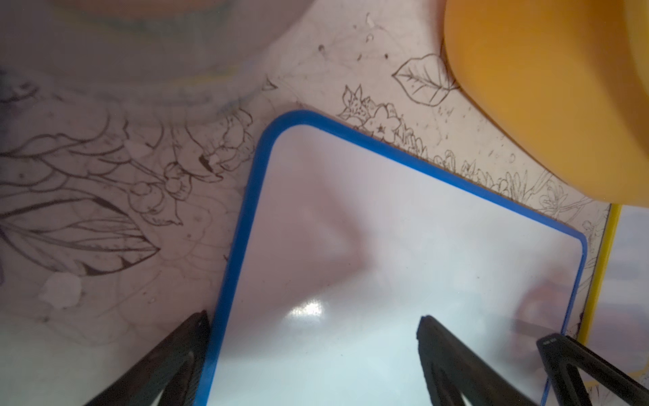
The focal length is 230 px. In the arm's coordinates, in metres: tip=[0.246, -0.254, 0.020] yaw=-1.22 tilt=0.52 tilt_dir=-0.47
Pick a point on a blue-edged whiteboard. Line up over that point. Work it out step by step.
Blue-edged whiteboard: at (373, 241)
Where the gripper would land: (304, 311)
Gap right in the picture: about 0.037 m
Gap up in the picture: about 0.027 m
Picture right, in the arm's axes = (cos(yaw), sin(yaw)) = (cos(-1.22), sin(-1.22)) = (0.344, -0.939)
Picture up, in the arm's axes = (-sin(yaw), cos(yaw)) = (0.939, 0.344)
Move = gap right * picture right + gap up * picture up = 0.037 * (0.344, -0.939) + 0.027 * (0.939, 0.344) = (0.038, -0.025) m
New position = tip + move = (0.246, -0.254) + (0.038, -0.025) = (0.284, -0.279) m
Length of the move = sqrt(0.038^2 + (-0.025)^2) = 0.045 m
Lined up before moving (within 0.02 m)? 0.045 >= 0.02, so no
